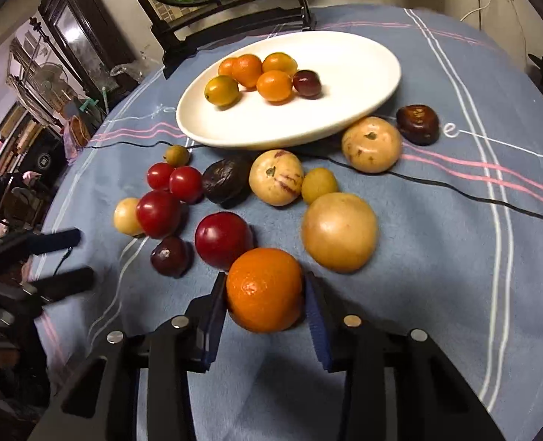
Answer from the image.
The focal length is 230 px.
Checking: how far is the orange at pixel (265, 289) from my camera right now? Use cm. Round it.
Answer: roughly 10 cm
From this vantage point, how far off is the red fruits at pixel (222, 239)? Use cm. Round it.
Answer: roughly 14 cm
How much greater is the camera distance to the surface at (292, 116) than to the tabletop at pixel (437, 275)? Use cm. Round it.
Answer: roughly 9 cm
